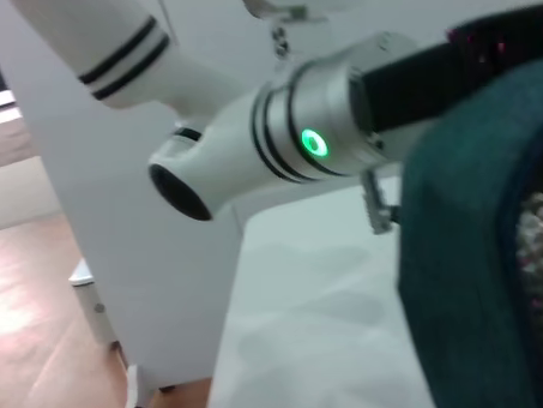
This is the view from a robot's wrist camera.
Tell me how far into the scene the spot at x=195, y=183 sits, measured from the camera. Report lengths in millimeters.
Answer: Somewhere near 451 millimeters.
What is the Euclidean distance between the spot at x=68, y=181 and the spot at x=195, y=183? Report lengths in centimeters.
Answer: It comes to 115.9 centimeters.
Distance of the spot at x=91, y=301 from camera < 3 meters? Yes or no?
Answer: Yes
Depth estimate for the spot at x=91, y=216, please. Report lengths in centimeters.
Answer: Around 158.0 centimeters.
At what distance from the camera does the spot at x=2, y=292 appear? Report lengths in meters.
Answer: I'd estimate 2.842 meters.
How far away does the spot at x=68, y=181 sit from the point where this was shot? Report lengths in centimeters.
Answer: The spot at x=68, y=181 sits about 154.8 centimeters away.
